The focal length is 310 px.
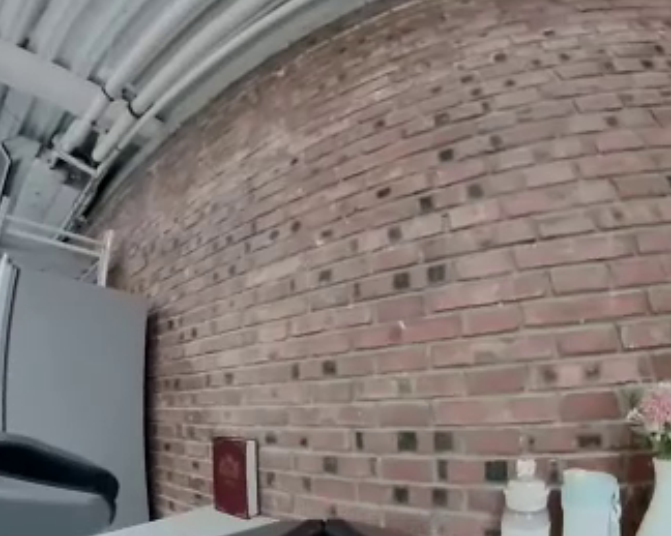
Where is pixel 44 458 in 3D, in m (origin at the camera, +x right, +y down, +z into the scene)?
(-0.201, 0.112, 0.135)

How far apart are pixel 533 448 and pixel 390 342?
353 millimetres

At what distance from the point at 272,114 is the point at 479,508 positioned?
4.386 feet

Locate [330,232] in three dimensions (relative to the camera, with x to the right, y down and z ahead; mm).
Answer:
(-13, -92, 832)

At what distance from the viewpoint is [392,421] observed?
58.5cm

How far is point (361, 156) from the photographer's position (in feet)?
2.833

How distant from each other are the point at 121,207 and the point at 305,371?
1.773 meters

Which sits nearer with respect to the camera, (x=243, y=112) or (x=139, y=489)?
(x=139, y=489)

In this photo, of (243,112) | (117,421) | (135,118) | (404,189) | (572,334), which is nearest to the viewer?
(572,334)

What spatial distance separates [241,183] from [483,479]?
1129mm

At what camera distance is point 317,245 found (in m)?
0.839

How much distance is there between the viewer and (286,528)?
0.077m

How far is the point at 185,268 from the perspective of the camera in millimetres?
1154

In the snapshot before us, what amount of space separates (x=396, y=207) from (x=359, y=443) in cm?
55.1

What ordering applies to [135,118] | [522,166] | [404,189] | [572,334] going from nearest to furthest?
[572,334] → [522,166] → [404,189] → [135,118]

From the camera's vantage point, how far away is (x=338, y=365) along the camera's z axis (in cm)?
69.2

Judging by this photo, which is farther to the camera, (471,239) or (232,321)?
(232,321)

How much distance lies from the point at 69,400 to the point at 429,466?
106.5 centimetres

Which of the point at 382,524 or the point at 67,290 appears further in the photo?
the point at 67,290

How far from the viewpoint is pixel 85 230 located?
221.2 cm

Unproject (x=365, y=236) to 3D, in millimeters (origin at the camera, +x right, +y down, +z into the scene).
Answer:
(72, -76, 772)

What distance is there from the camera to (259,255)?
944 mm

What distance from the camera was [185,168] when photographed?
4.625 ft
